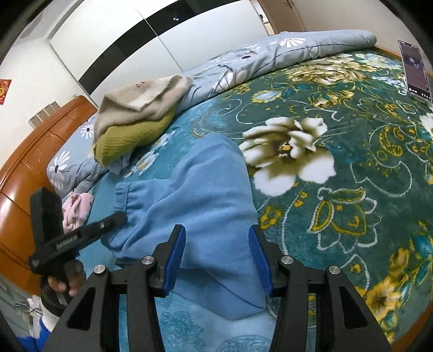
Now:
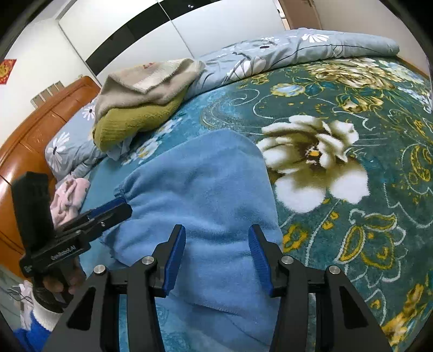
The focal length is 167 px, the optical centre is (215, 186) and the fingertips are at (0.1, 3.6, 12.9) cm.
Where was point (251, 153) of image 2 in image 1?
[235, 156]
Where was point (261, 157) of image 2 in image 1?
[242, 157]
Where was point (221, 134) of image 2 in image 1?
[209, 142]
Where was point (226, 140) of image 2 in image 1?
[214, 147]
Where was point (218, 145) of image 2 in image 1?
[207, 152]
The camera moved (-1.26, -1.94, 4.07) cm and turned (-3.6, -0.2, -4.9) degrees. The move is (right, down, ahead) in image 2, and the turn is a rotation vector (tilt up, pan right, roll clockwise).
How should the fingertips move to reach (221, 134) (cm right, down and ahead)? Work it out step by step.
Match in image 1: (209, 142)
Lens distortion: small
Without the rotation = (209, 142) rotated by (3.6, 0.2, 4.9) degrees = (214, 130)
Shift in x = 214 - 221 = -7 px, too small to triangulate
Depth ~ 15.6 cm
Right of the camera ~ 0.5 cm
Down from the camera ~ -5.0 cm
Offset = (right, down, depth) - fingertips = (0.5, -5.0, 15.6) - (0.1, 3.6, 12.9) = (0.4, -8.6, 2.7) cm
Would closing now pinch that exact spot? no
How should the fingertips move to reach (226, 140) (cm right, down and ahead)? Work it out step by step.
Match in image 1: (214, 147)
Lens distortion: too large to triangulate
Depth ~ 15.1 cm
Right of the camera = (x - centre x) * depth / focal length = (226 - 215) * 15.1 / 167 = 1.0 cm
Down from the camera = (y - centre y) * depth / focal length = (140 - 186) * 15.1 / 167 = -4.2 cm
Offset = (right, down, depth) - fingertips = (1.0, -4.2, 15.1) - (0.1, 3.6, 12.9) = (0.9, -7.8, 2.2) cm
Would closing now pinch that exact spot? no
